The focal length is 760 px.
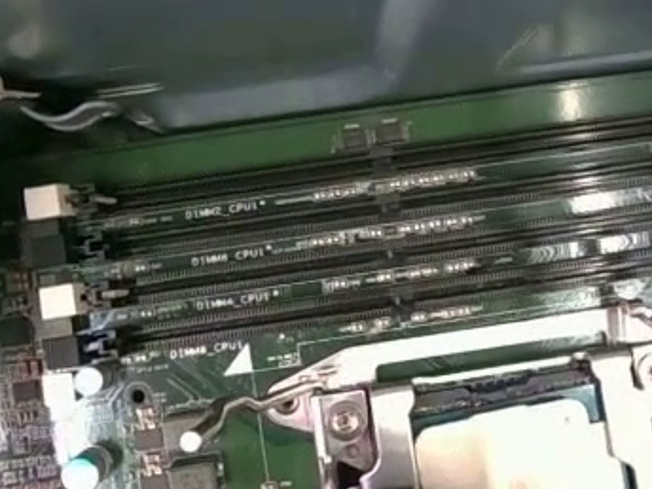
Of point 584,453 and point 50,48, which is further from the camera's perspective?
point 584,453

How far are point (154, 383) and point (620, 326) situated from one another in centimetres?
10.5

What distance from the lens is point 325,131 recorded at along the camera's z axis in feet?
0.56

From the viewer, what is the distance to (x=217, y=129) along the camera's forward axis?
0.556ft

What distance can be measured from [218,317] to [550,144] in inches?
3.31

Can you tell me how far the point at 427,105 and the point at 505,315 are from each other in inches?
1.99

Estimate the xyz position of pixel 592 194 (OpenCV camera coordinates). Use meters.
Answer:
(0.060, -0.011, 0.169)

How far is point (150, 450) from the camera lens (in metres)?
0.17

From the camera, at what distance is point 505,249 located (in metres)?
0.17

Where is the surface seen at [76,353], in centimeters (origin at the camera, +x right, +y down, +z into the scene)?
(-4.9, 2.2, 15.0)

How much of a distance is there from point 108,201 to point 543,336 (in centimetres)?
10.0

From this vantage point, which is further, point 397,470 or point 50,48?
point 397,470

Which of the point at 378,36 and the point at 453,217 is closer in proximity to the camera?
the point at 378,36

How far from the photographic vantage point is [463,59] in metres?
0.15

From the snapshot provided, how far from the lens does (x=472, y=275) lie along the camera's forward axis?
6.62 inches

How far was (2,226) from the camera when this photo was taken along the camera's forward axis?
0.553 feet

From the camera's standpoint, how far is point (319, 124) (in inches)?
6.69
